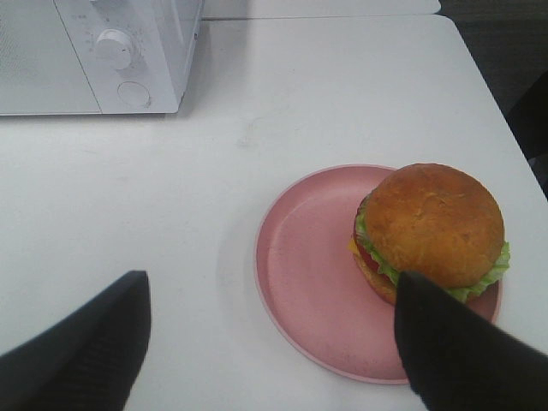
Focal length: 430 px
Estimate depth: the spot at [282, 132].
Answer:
20.4 in.
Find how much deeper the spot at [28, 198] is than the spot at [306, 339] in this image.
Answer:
4.6 in.
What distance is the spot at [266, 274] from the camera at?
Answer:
14.9 in.
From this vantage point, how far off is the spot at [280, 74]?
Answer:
23.5 in.
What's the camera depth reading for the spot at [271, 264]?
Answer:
15.3 in.
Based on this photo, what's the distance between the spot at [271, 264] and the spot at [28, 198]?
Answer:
10.9 in.
